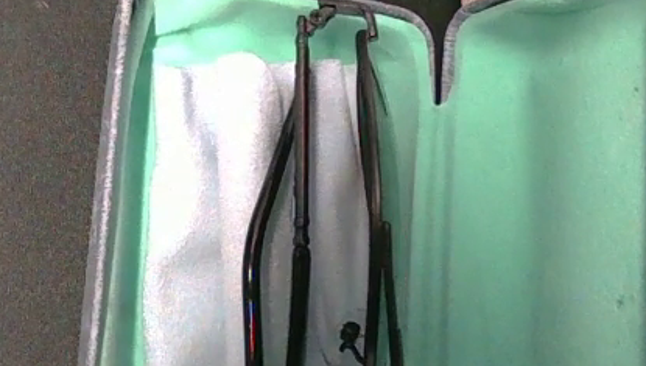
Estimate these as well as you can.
Input: Tell me the distance from the camera to the point at (294, 335). Report lengths in m.
Output: 0.134 m.
Input: How long would a straight line from the point at (449, 357) to the point at (363, 92) be? Report lengths in m.
Output: 0.057 m.
Input: how far is it the point at (447, 84) to the point at (587, 360)
Report lengths in m.
Output: 0.060 m.
Input: Is the point at (587, 360) further back in the scene than the point at (469, 172)?
Output: No.
Input: At what distance from the camera does the point at (403, 17) appear? Report lengths in m.
Output: 0.141 m.
Input: How far is the point at (403, 17) away from the point at (469, 172)? Report lengths in m.
Output: 0.035 m.
Input: Guess how far the point at (363, 92) is from the lens. Report lengths in m.
Output: 0.140 m.
Input: For this image, determine the depth of the point at (447, 84). Report lengths in m.
Output: 0.141 m.
